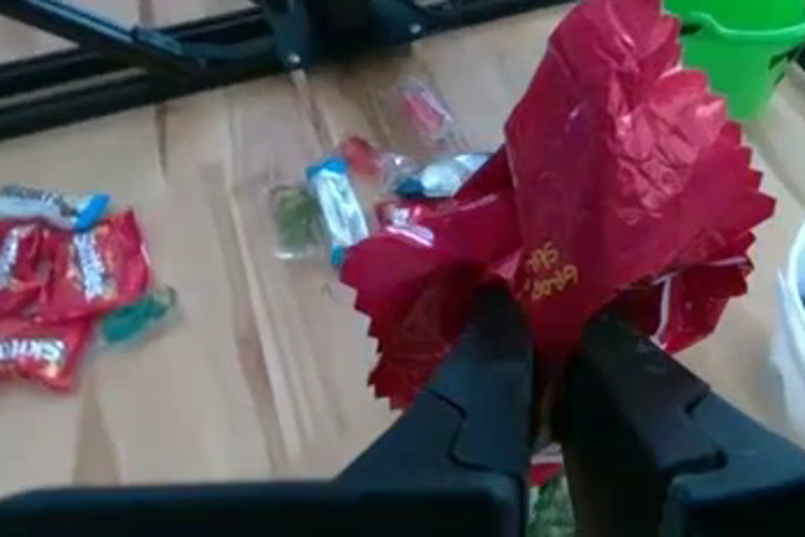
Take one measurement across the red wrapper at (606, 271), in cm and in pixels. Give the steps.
Real size ≈ 4.2 cm
Edges: (486, 162), (686, 345)
Apparent size = sqrt((686 - 486)^2 + (345 - 162)^2) = 271 px
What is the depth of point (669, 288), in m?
0.111
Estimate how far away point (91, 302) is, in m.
0.495
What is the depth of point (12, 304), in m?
0.491
